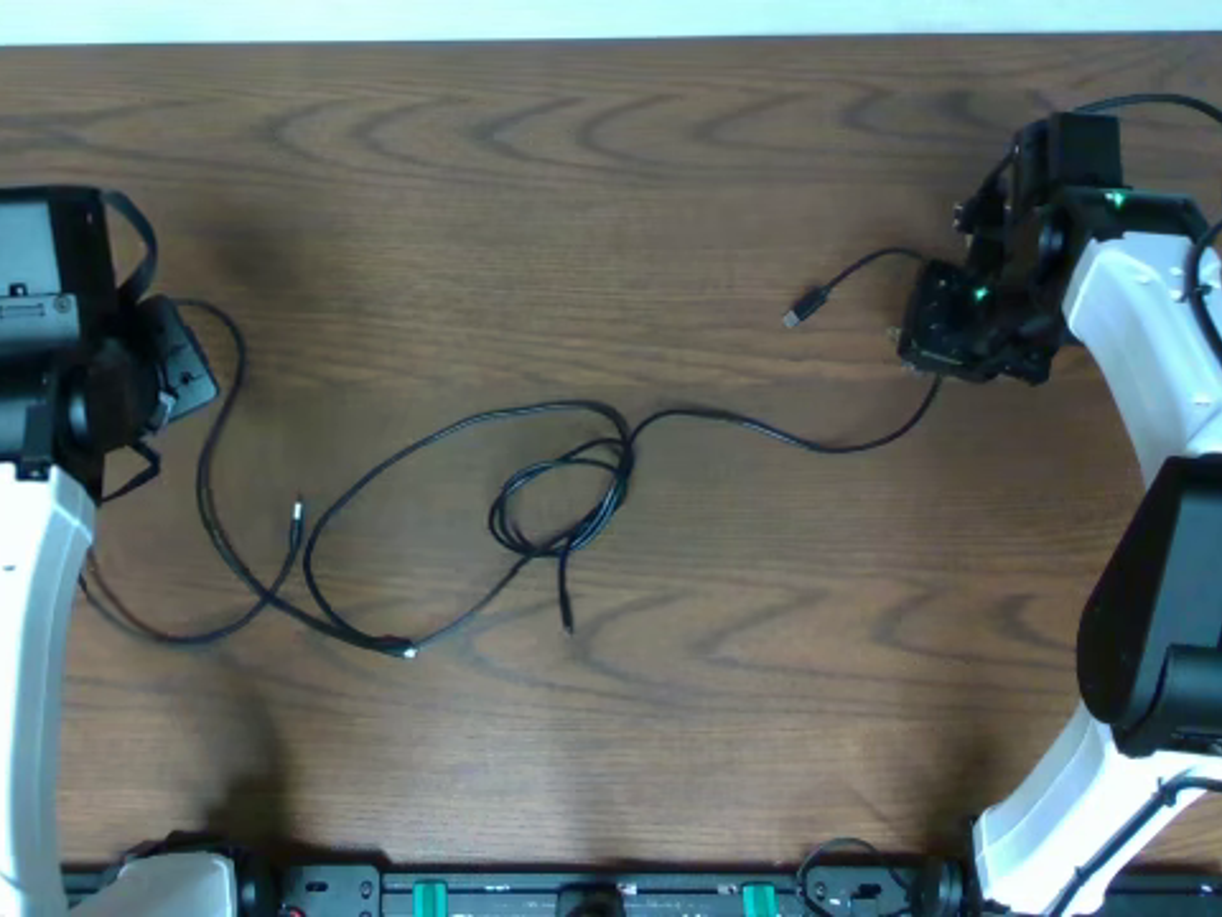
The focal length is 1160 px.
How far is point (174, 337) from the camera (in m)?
0.647
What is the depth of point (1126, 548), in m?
0.502
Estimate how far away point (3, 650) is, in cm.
43.0
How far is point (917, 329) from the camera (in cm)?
79.2
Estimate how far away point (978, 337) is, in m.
0.768
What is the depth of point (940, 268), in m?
0.801
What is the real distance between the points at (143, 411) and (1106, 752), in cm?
49.8
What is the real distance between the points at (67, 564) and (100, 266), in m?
0.154
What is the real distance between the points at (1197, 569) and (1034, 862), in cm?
23.1
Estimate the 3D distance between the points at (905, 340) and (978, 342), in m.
0.048
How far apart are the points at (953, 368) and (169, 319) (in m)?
0.523
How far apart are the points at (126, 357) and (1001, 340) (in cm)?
54.1
